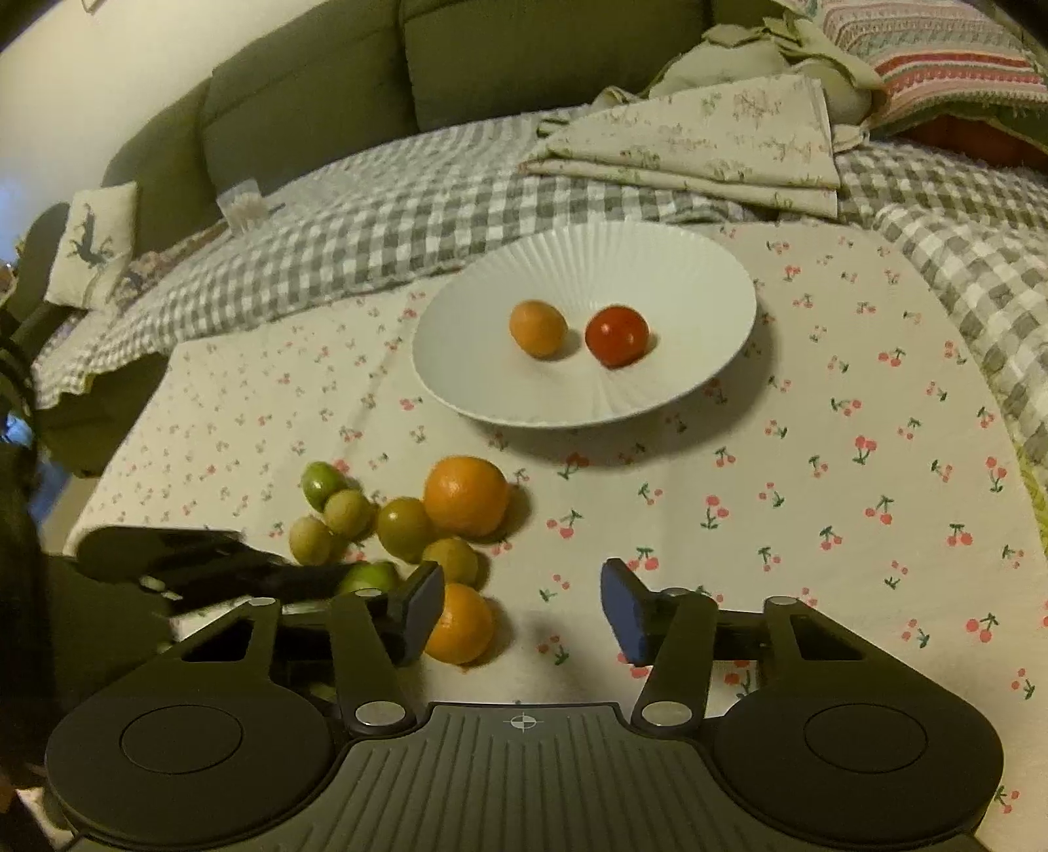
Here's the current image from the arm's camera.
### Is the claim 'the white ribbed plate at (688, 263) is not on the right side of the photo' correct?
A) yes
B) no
B) no

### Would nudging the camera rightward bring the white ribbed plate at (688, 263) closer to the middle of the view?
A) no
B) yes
B) yes

